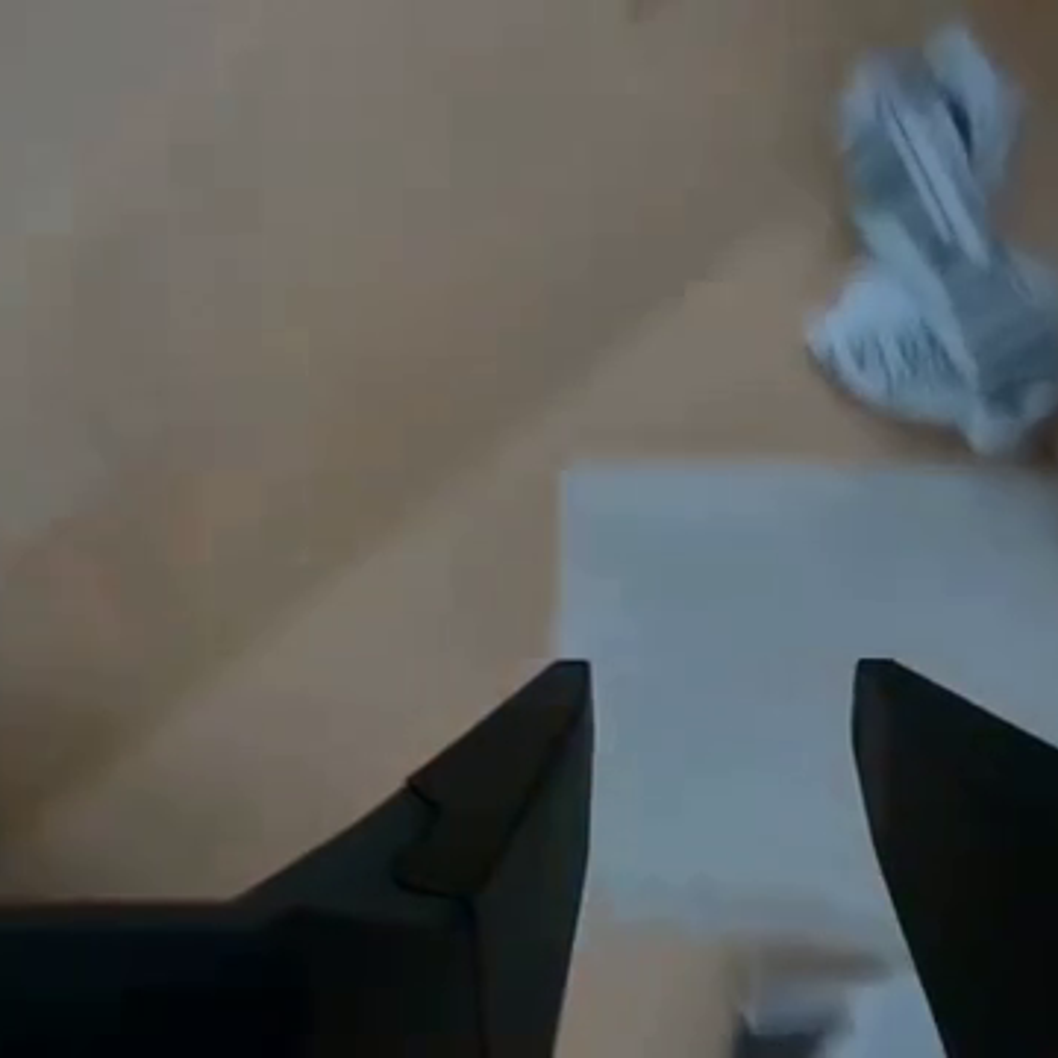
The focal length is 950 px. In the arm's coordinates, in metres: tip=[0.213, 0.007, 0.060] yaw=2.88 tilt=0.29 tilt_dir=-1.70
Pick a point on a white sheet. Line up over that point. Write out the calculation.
White sheet: at (750, 574)
Where the gripper would land: (713, 616)
Error right in the image ~ 0.007 m
Error up in the image ~ 0.008 m
Image right, in the arm's axes = (cos(yaw), sin(yaw)) = (cos(2.88), sin(2.88)) = (-0.966, 0.259)
Image up, in the arm's axes = (-sin(yaw), cos(yaw)) = (-0.259, -0.966)
Move = error right * image right + error up * image up = 0.007 * (-0.966, 0.259) + 0.008 * (-0.259, -0.966) = (-0.009, -0.006) m
New position = tip + move = (0.213, 0.007) + (-0.009, -0.006) = (0.204, 0.001) m
Distance to move = sqrt((-0.009)**2 + (-0.006)**2) = 0.011 m
Already lined up (within 0.02 m)? 0.011 < 0.02, so yes
